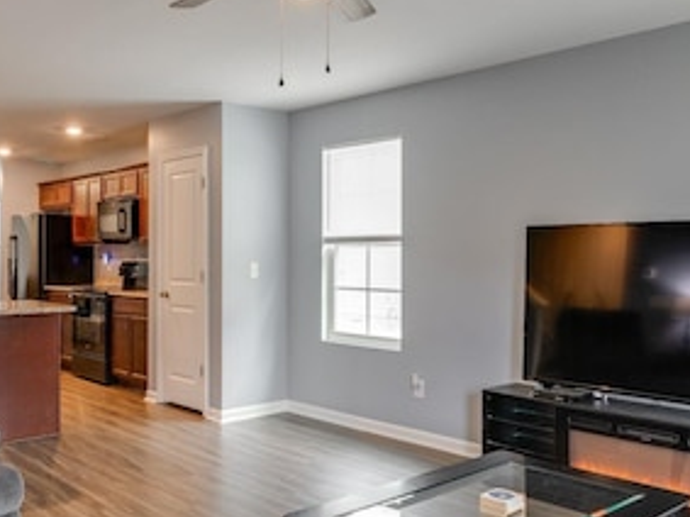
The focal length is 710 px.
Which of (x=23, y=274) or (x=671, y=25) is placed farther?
(x=23, y=274)

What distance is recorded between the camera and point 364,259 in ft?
17.8

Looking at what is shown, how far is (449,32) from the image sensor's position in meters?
3.86

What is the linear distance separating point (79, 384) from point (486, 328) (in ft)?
14.3

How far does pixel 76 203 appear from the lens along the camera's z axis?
793 centimetres

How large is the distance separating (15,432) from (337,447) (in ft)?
7.31

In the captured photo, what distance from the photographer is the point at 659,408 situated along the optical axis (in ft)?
12.1

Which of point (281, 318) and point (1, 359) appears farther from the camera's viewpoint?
point (281, 318)

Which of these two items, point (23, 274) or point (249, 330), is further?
point (23, 274)

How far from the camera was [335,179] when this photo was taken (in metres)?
5.61

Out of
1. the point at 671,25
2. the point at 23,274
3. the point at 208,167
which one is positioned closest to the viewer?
the point at 671,25

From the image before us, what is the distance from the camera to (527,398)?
13.0 ft

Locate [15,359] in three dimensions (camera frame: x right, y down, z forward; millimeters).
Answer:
(-2302, 707, 4657)

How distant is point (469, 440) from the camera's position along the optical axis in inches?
183

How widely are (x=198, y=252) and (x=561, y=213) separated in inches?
109

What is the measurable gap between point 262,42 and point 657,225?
227 cm

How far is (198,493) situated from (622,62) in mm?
3294

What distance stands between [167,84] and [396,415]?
2.84 m

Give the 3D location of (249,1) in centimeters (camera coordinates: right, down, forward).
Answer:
(-46, -121, 330)

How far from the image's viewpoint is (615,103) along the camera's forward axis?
13.4 feet

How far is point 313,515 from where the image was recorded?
7.28ft

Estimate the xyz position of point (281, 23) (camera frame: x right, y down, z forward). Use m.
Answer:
(-0.34, -1.20, 3.62)

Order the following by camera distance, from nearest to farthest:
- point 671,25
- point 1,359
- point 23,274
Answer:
point 671,25
point 1,359
point 23,274
